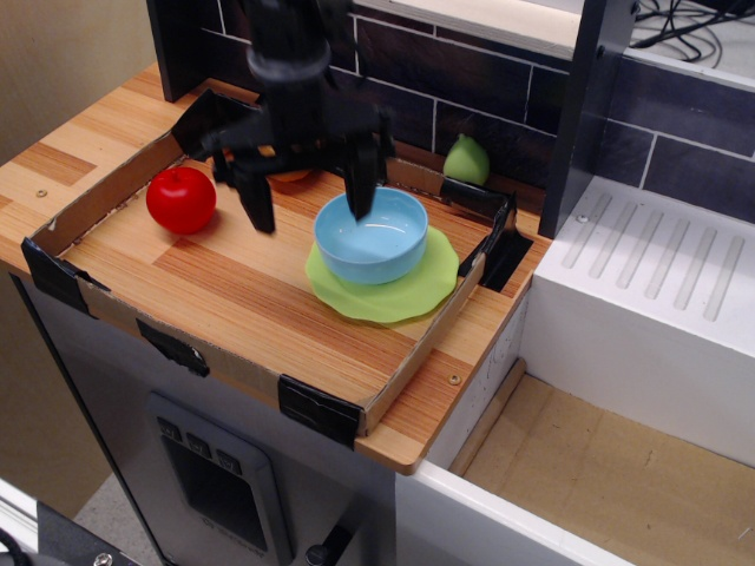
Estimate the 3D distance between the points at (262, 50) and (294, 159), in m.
0.07
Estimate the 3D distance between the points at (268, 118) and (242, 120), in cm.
1.4
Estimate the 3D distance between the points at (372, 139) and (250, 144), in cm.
7.0
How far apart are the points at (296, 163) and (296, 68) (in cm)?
6.8
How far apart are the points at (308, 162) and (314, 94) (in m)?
0.05
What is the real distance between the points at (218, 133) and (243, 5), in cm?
7.2
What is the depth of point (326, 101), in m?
0.40
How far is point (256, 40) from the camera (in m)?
0.34
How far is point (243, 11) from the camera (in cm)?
33.7
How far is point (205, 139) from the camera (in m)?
0.38
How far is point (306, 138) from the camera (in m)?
0.38
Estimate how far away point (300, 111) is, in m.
0.36
